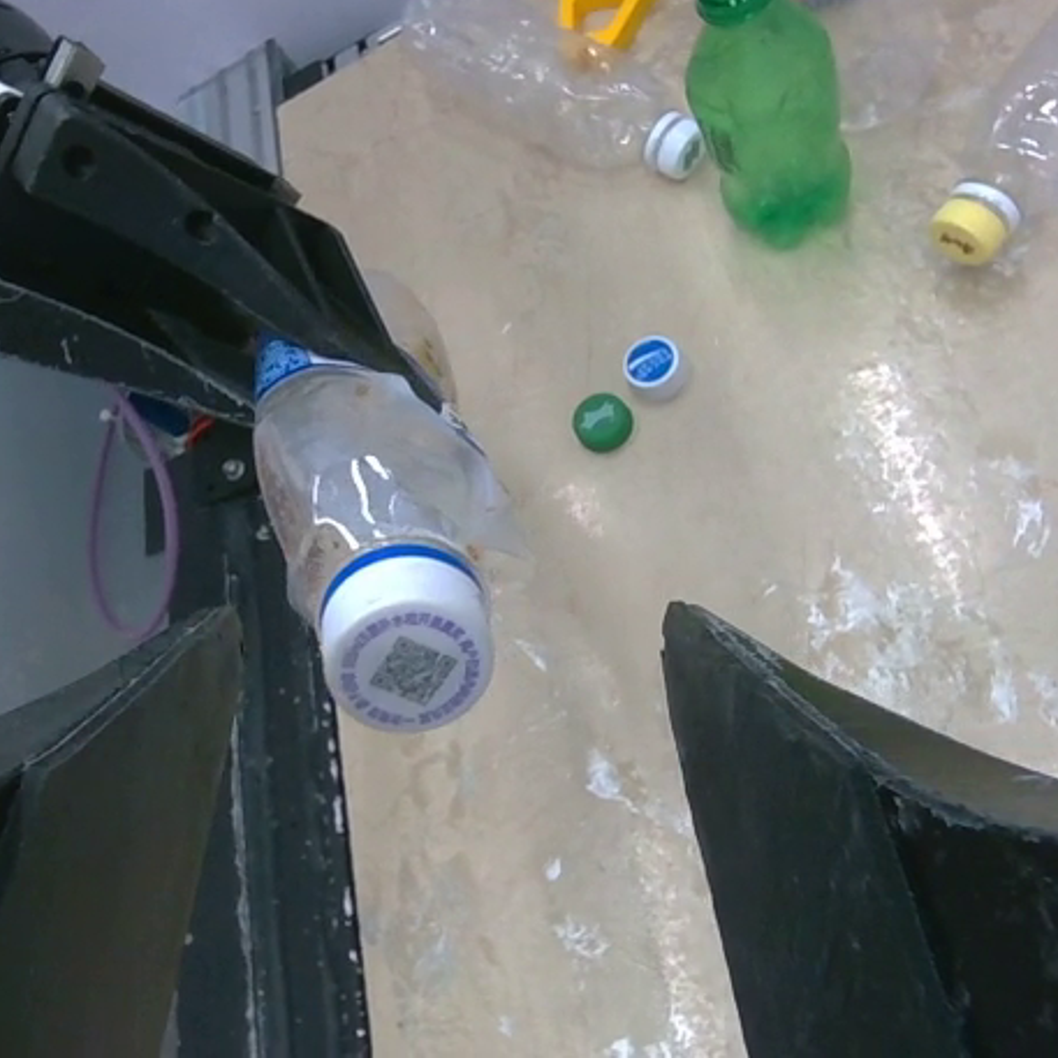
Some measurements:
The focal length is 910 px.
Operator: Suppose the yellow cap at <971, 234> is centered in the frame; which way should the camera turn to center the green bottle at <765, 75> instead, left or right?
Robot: left
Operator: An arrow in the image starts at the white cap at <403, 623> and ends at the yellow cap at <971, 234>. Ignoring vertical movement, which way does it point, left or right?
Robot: right
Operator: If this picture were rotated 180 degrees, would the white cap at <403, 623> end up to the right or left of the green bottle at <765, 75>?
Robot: right
